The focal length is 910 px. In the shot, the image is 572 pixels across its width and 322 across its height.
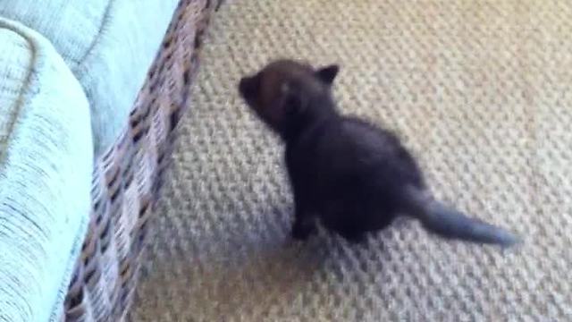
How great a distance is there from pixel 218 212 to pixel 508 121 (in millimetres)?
489

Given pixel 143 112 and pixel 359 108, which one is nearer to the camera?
pixel 143 112

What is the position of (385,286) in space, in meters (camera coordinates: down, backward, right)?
(0.16, -1.18, 0.13)

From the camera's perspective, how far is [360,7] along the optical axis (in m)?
1.65

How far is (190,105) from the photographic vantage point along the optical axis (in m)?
1.44

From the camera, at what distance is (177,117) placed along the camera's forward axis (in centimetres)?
126

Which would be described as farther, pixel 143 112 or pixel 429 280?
pixel 429 280

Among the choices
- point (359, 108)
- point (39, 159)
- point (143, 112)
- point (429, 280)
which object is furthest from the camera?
point (359, 108)

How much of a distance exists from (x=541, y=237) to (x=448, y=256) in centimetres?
14

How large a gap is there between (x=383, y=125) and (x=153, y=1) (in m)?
0.54

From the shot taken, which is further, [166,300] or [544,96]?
[544,96]

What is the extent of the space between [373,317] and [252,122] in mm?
407

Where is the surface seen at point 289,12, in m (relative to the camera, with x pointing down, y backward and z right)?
(-0.27, -1.63, 0.01)

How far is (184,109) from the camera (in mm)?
1338

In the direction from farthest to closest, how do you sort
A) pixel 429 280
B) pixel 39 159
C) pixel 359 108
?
pixel 359 108
pixel 429 280
pixel 39 159

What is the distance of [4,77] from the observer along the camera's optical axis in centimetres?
69

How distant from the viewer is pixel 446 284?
1182mm

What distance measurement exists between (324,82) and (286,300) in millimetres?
291

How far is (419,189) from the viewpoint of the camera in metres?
1.10

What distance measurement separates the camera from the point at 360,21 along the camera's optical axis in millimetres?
1614

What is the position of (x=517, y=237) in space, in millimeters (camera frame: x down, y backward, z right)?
(96, -1145, 293)

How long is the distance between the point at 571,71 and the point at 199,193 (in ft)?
2.22

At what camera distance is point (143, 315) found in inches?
45.1
